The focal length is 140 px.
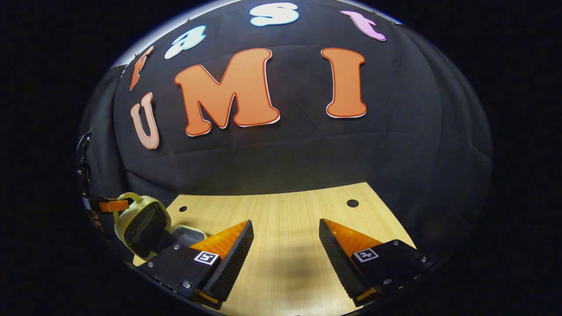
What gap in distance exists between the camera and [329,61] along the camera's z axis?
33.8 centimetres

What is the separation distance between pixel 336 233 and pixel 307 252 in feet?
1.195

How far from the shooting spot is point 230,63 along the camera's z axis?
1.083 ft

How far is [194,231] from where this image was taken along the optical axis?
1.288ft

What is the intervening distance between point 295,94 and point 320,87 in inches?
3.59

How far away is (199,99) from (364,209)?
0.808 meters

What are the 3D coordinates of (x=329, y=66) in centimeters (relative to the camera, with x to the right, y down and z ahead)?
(16.0, -36.7, 35.0)

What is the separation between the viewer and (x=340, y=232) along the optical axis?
108mm

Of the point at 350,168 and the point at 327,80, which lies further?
the point at 350,168

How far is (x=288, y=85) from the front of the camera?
39.5 cm

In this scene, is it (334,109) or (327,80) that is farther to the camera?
(334,109)

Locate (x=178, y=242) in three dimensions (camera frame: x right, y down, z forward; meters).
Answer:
(-0.435, 0.386, 0.375)

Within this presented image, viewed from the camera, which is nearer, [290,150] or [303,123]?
[303,123]

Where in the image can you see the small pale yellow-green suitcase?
(143, 224)

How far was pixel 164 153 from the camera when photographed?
1.665 ft

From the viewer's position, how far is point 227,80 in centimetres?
36.7

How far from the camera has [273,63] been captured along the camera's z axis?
13.66 inches

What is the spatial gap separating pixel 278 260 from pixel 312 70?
70.5 cm

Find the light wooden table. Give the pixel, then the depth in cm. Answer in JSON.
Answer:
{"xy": [290, 210], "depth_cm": 56.8}
